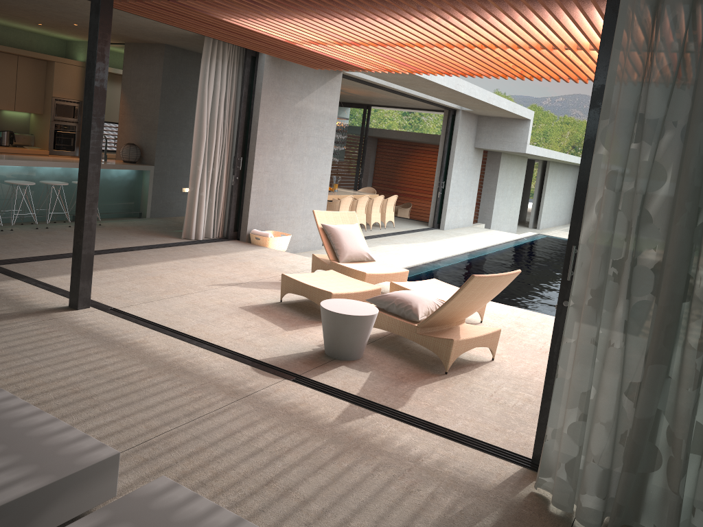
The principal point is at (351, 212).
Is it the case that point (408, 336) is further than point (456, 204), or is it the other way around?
point (456, 204)

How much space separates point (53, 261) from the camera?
265 inches

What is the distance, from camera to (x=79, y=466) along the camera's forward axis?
2443mm

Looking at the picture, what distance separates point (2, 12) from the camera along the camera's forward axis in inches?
349

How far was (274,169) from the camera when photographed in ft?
31.8

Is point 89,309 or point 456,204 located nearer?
point 89,309

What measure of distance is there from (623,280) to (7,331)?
13.7 feet

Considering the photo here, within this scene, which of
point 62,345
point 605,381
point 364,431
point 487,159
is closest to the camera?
point 605,381

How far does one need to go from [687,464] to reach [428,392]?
1916 millimetres

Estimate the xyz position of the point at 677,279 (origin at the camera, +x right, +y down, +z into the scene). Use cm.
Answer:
(144, 30, 268)

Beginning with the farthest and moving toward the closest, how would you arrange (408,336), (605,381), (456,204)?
(456,204), (408,336), (605,381)

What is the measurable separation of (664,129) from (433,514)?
6.87 ft

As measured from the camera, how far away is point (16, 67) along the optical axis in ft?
33.9

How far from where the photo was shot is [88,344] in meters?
4.39

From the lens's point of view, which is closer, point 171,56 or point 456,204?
point 171,56

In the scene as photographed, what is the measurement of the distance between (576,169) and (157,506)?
31525 millimetres

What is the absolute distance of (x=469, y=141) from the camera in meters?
17.1

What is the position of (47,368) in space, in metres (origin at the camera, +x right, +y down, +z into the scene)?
(-1.96, 1.01, 3.90)

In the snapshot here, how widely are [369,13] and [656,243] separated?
10.6ft

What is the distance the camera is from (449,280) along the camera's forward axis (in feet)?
32.5

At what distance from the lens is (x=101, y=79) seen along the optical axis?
497 cm

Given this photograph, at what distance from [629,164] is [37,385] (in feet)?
11.6

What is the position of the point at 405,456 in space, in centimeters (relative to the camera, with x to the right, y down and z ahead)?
(30, 135, 334)
